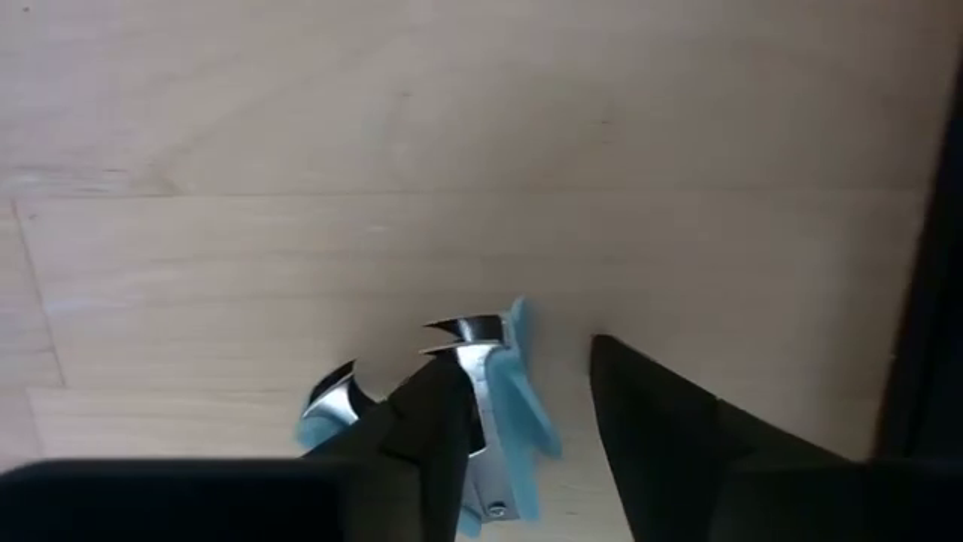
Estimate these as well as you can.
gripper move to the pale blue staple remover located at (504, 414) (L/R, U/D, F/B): left: 0.6 centimetres, down: 1.0 centimetres and back: 0.7 centimetres
